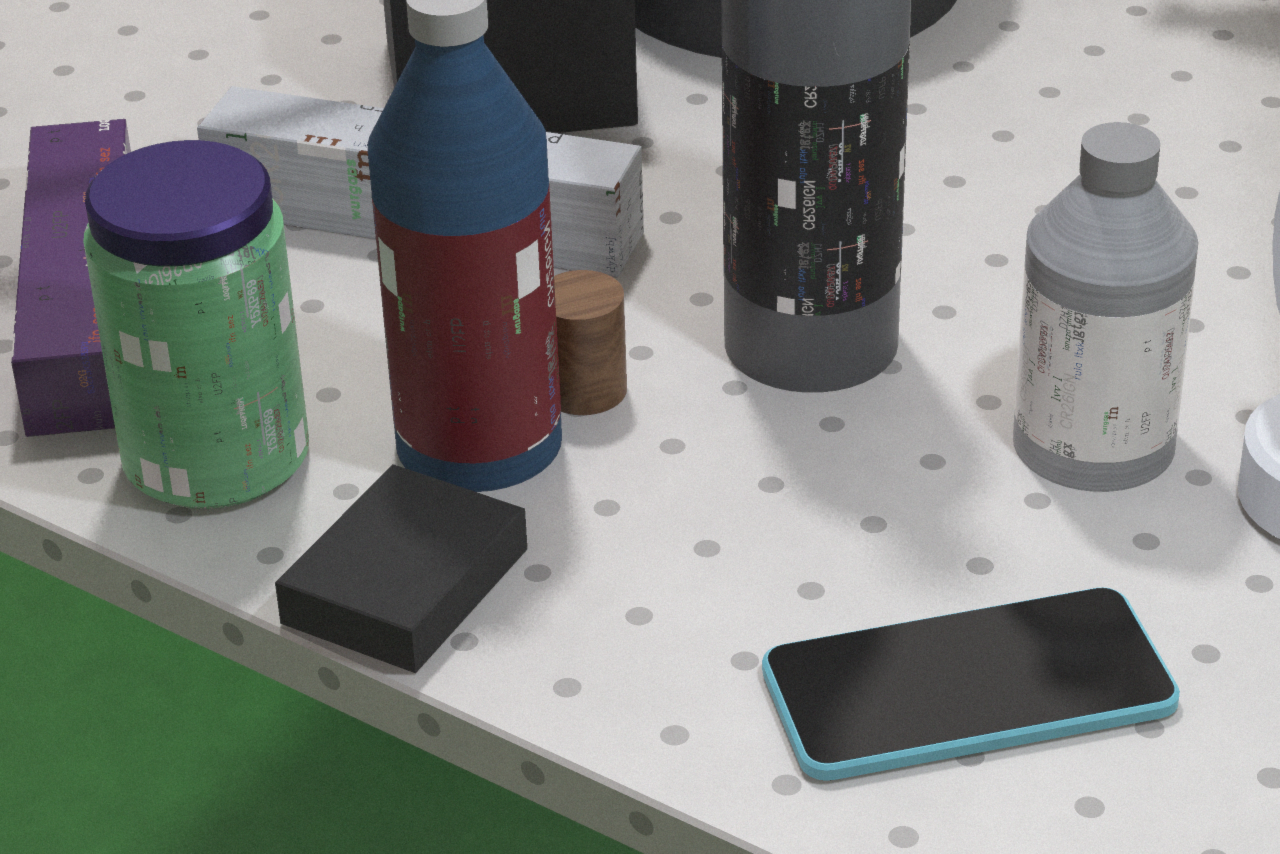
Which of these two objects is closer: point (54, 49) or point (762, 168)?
point (762, 168)

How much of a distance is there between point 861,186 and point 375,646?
27.3cm

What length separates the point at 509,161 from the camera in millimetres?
1082

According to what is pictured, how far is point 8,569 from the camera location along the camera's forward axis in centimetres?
247.1

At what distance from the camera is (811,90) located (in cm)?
112.4

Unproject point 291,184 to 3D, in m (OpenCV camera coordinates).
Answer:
(-0.160, -0.112, 1.311)

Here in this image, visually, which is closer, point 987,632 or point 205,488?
point 987,632

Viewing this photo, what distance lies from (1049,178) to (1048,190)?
11 millimetres

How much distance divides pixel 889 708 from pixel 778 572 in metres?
0.096

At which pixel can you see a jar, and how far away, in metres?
[196,323], 1.098 metres

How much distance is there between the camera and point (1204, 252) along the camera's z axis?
1.291 m

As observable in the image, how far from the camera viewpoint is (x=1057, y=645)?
106.9cm

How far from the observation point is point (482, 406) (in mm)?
1139

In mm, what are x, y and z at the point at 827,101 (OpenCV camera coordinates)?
(74, -129, 1127)

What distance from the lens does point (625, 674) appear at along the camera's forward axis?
1.074 metres

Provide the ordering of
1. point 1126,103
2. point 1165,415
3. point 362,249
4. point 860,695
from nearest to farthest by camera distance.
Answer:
point 860,695 < point 1165,415 < point 362,249 < point 1126,103

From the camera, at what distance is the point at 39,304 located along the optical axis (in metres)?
1.210

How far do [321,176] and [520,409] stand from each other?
21.3cm
